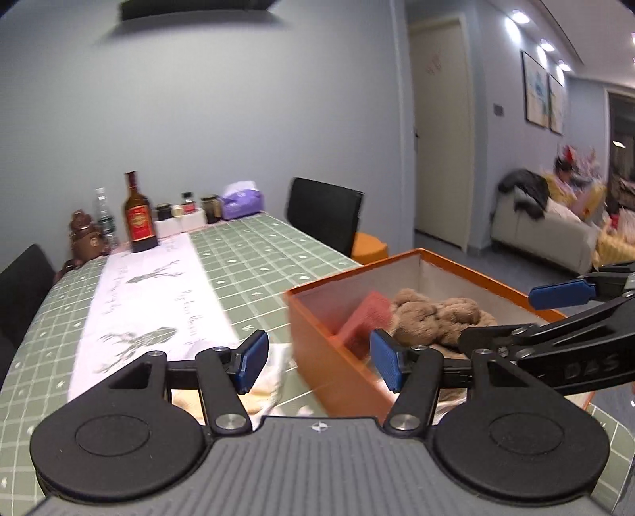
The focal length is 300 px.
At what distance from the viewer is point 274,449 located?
2.04 inches

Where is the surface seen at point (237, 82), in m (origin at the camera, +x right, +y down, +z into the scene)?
(-0.309, -0.693, 0.942)

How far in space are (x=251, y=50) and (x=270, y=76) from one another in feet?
0.463

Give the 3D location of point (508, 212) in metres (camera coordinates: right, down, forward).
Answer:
(1.603, -0.445, 2.116)

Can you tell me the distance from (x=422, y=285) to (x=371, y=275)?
99 millimetres

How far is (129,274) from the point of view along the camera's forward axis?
0.667 metres

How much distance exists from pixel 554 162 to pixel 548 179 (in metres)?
0.943

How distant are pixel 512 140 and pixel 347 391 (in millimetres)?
2847

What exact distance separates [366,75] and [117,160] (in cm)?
113.8

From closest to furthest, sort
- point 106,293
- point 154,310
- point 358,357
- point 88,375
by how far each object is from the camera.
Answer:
point 358,357, point 88,375, point 154,310, point 106,293

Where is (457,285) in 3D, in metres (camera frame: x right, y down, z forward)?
(0.182, 0.027, 0.360)

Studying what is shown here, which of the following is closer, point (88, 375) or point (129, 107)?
point (88, 375)

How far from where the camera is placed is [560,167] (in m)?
2.409

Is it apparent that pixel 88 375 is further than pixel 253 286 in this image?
No

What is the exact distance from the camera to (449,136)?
2.232m

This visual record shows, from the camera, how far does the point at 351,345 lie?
0.253 meters

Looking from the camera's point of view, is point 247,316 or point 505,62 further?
point 505,62

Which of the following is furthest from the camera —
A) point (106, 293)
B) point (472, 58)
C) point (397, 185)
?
point (472, 58)

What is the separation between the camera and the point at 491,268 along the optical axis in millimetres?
2077

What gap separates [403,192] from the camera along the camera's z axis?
5.039 feet

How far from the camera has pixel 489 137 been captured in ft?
6.321

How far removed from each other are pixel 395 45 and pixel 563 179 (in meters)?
2.621

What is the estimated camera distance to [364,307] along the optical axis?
0.898ft
